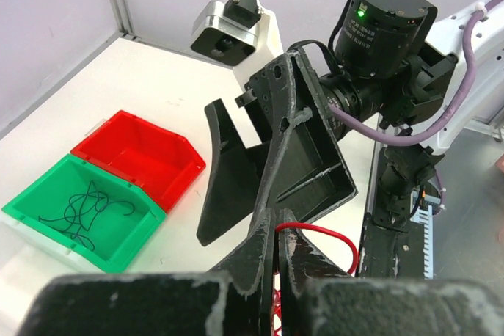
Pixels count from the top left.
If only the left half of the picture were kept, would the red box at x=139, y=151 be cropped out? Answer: No.
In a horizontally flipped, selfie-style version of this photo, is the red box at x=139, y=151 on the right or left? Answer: Right.
